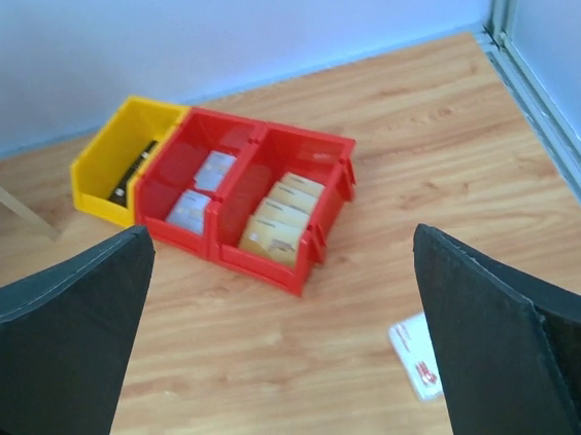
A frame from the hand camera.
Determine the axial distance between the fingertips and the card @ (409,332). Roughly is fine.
Around 0.08m to go.
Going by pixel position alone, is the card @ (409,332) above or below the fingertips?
In the photo, the card @ (409,332) is below the fingertips.
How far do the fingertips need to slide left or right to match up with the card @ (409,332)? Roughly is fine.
Close to 0.13m right.
